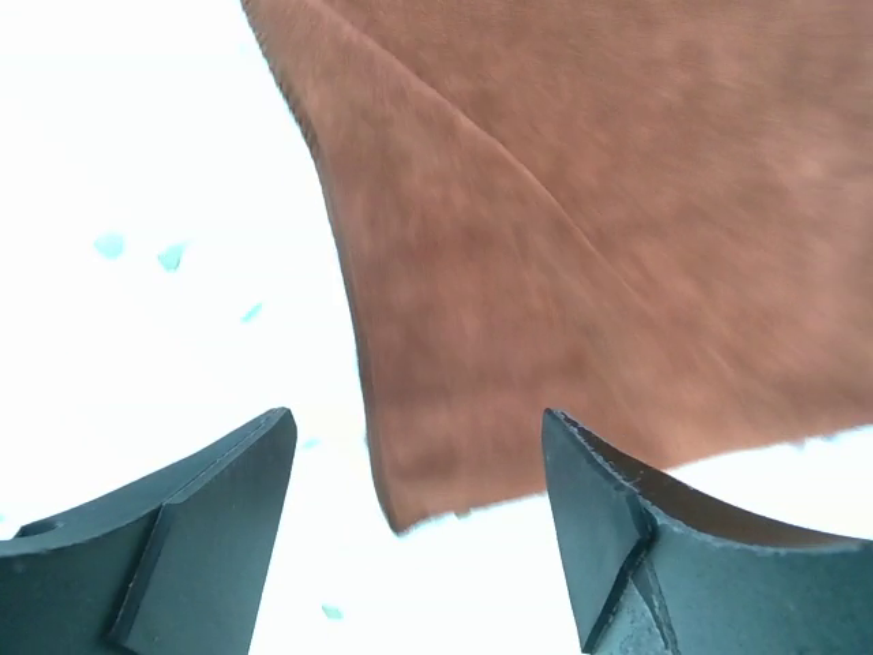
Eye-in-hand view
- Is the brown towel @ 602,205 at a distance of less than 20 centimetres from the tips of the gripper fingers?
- Yep
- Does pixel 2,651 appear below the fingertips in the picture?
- Yep
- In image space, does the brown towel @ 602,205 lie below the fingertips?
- Nope
